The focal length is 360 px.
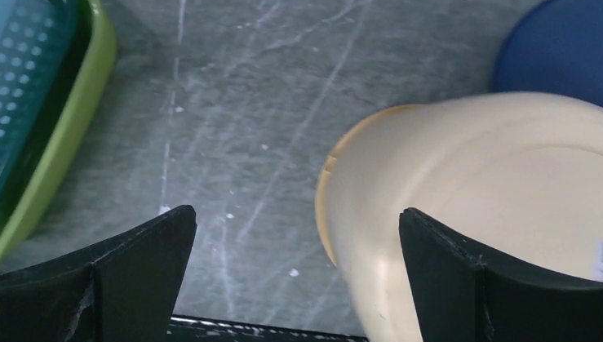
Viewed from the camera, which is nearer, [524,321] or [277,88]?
[524,321]

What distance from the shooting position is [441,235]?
0.105 meters

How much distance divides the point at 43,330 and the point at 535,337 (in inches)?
3.50

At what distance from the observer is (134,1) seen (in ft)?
1.374

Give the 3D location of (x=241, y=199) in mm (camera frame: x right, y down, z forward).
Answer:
(-74, 35, 437)

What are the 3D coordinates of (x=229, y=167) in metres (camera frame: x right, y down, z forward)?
(-0.087, -0.004, 0.434)

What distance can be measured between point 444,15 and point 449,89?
0.088m

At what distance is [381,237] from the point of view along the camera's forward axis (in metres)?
0.188

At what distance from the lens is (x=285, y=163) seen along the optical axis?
1.421ft

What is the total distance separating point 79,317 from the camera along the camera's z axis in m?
0.077

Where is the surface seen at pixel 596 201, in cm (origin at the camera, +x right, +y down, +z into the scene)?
(16.4, 1.7, 19.1)

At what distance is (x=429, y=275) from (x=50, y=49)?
1.259ft

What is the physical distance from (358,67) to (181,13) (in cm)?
22.0

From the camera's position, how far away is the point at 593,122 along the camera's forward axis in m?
0.183

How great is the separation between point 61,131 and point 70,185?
11.4 centimetres

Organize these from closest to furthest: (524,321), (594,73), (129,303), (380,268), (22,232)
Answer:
(524,321) → (129,303) → (380,268) → (594,73) → (22,232)

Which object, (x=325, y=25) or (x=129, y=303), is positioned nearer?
(x=129, y=303)

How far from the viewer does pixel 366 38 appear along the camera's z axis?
421mm

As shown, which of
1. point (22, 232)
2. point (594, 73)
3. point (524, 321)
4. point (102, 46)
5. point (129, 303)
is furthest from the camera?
point (22, 232)

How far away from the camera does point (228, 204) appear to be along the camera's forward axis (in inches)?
17.22

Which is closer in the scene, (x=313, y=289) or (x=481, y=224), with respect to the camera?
(x=481, y=224)

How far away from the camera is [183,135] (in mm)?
431

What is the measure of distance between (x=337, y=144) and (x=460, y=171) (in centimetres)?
25.0
